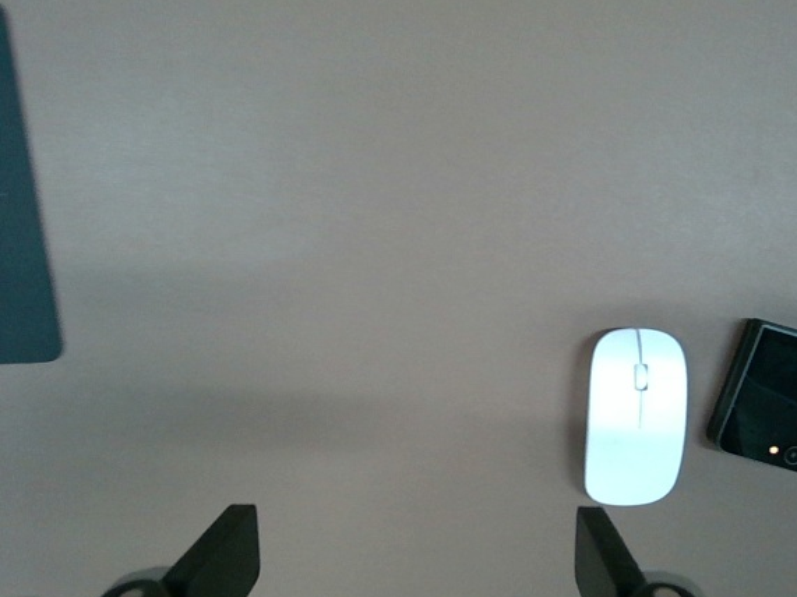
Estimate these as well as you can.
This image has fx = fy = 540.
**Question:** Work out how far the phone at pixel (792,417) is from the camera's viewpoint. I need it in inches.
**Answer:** 12.9 inches

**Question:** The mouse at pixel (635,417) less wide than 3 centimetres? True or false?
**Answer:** false

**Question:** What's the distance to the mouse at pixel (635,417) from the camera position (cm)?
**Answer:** 31.5 centimetres

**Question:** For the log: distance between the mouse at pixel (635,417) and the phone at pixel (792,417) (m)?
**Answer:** 0.101 metres

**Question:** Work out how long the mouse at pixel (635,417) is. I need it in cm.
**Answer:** 11.0 centimetres

